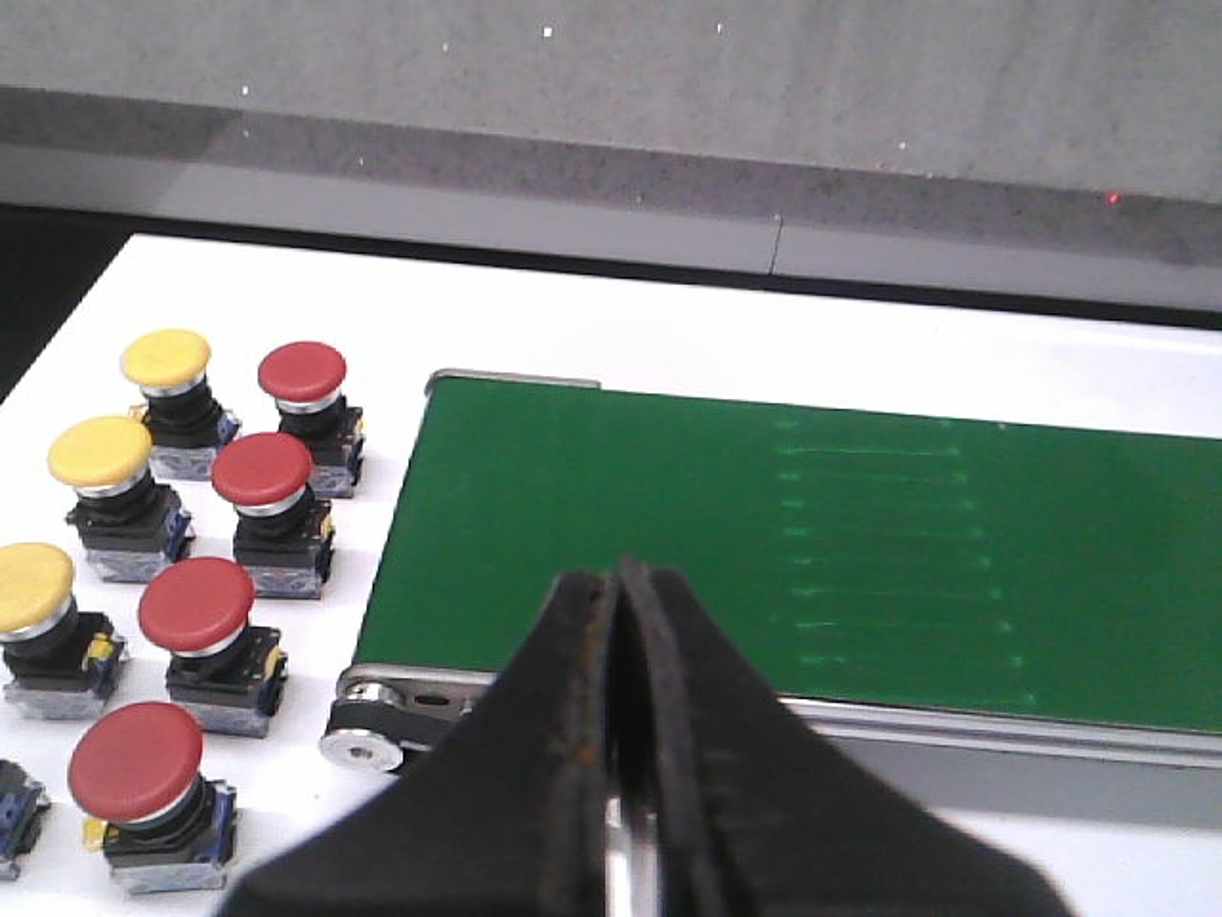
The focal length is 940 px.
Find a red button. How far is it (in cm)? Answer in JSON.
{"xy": [134, 765], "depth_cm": 29.4}
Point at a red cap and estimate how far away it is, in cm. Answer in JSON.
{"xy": [260, 469], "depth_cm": 38.1}
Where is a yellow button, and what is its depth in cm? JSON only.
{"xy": [104, 449], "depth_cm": 38.1}
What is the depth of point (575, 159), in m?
0.555
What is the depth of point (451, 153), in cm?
56.0
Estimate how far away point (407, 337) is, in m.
0.560
